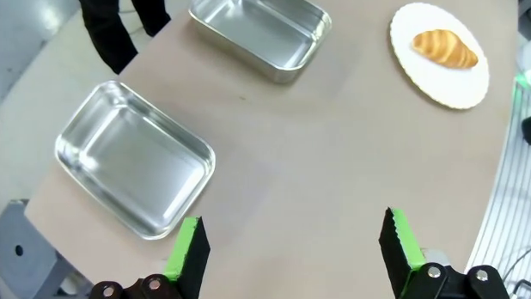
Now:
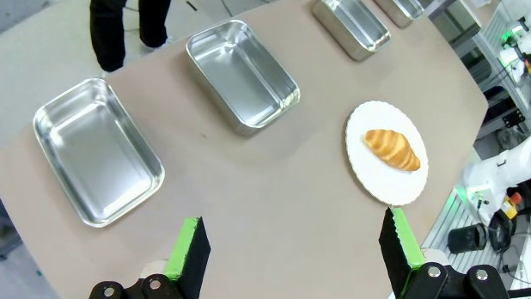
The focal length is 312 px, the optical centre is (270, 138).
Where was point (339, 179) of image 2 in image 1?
[403, 96]
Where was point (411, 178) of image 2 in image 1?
[473, 74]
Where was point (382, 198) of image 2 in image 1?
[453, 105]
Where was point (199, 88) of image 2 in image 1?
[221, 51]
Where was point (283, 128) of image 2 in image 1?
[325, 61]
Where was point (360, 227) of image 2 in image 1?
[440, 142]
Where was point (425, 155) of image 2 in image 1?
[479, 47]
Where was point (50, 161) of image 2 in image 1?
[89, 190]
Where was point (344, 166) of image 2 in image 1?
[402, 81]
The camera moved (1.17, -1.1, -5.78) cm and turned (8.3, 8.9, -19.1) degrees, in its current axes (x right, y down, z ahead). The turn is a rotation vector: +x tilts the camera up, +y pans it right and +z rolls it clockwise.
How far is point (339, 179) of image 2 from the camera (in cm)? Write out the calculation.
Match in image 1: (403, 96)
Lens distortion: too large to triangulate
Depth by eye ≈ 54.8 cm
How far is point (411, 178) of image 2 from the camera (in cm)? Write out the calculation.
Match in image 1: (473, 74)
Lens distortion: too large to triangulate
Depth by eye ≈ 60.7 cm
